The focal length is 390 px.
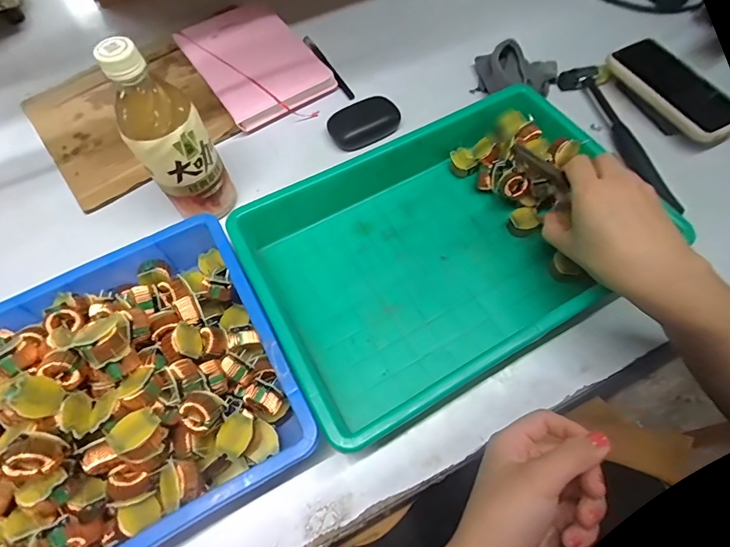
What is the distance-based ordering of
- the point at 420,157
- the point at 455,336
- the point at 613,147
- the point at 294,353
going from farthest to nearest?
the point at 613,147 > the point at 420,157 > the point at 455,336 > the point at 294,353

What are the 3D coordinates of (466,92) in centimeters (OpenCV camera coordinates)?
(13.8, -24.6, 53.5)

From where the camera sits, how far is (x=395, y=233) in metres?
0.43

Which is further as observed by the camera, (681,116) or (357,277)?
(681,116)

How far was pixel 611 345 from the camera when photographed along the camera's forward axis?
0.38 m

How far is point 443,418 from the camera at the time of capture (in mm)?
346

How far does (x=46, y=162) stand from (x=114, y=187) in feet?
0.37

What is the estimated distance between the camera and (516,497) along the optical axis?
24.3 centimetres

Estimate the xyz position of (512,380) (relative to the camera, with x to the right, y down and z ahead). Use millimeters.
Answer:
(134, 98, 358)

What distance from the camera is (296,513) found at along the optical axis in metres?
0.32

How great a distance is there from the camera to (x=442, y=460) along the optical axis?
0.33 meters

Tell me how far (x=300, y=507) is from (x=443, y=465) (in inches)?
4.78

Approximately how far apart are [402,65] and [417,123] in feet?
0.32

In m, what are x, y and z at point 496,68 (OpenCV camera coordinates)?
(0.165, -0.257, 0.494)

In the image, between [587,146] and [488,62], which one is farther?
[488,62]

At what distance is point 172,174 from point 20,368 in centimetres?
19.6

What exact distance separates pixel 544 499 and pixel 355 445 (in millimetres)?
124

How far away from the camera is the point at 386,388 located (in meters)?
0.36

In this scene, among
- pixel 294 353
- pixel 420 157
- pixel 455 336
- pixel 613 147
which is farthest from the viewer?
pixel 613 147

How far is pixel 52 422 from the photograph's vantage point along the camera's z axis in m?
0.27

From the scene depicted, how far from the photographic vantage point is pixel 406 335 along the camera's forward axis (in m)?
0.38

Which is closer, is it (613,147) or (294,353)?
(294,353)

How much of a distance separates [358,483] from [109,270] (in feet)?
0.97
